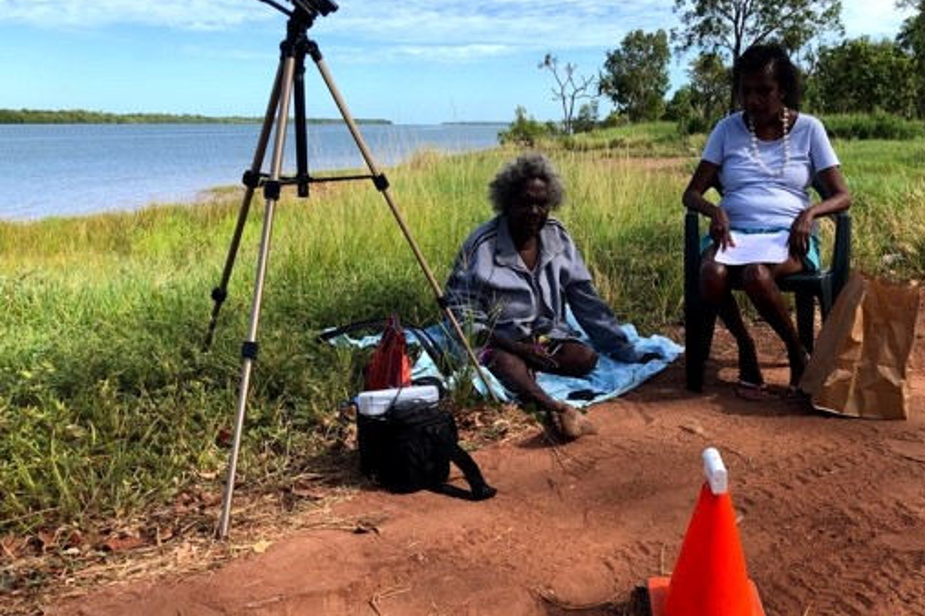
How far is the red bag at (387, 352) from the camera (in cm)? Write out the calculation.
Opposite edges: (389, 316), (394, 388)
Physical span ≈ 28.7 cm
Apparent span = √((394 - 389)² + (388 - 316)²) = 72 px
Focal length ≈ 800 px
Distance from the camera = focal length × physical span / apparent span = 800 × 28.7 / 72 = 318.9 cm
